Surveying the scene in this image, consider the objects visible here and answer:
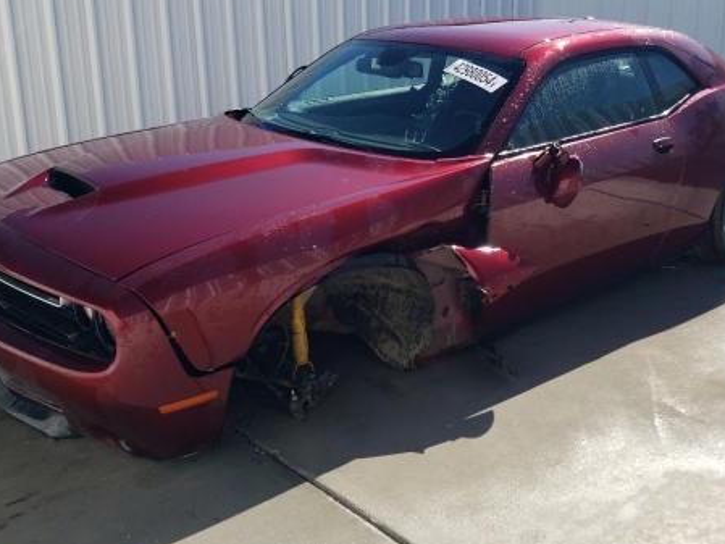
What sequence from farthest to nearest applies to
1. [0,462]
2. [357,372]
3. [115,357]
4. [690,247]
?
[690,247] → [357,372] → [0,462] → [115,357]

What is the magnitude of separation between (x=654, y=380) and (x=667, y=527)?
42.3 inches

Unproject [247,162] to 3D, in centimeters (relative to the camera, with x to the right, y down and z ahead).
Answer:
(-45, -43, 329)

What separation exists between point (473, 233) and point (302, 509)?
50.3 inches

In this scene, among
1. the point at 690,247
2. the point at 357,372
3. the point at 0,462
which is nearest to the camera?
the point at 0,462

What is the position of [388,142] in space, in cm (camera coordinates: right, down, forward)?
(11, -55, 356)

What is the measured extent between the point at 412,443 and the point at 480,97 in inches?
59.5

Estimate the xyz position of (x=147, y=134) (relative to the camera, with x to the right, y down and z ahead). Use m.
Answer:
(-0.99, -0.63, 3.91)

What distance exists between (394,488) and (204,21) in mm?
5106

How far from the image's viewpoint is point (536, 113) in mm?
3653

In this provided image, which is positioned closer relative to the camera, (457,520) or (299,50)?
(457,520)

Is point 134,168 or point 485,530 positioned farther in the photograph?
point 134,168

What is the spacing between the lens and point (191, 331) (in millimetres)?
2668

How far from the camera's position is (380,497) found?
9.34ft

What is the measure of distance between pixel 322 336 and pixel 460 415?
3.09 ft

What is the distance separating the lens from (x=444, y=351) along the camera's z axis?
346cm

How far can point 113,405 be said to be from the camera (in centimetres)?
267

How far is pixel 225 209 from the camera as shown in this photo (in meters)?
2.91

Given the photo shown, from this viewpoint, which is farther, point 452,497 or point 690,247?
point 690,247

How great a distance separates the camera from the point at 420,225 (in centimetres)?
321

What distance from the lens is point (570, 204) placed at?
11.9 feet

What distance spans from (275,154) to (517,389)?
4.62ft

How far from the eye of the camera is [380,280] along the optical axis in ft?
10.6
